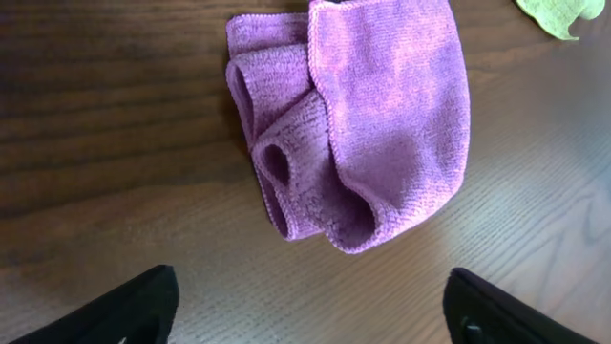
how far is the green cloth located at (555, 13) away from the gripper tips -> roughly 43.5 centimetres
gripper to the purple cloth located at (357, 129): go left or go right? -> right
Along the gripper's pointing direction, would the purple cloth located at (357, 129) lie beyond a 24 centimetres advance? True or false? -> false
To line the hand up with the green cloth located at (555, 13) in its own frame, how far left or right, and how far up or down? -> right by 28.1 centimetres, then up by 8.0 centimetres
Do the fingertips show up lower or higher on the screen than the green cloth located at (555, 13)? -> lower
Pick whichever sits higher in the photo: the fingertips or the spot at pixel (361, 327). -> the fingertips
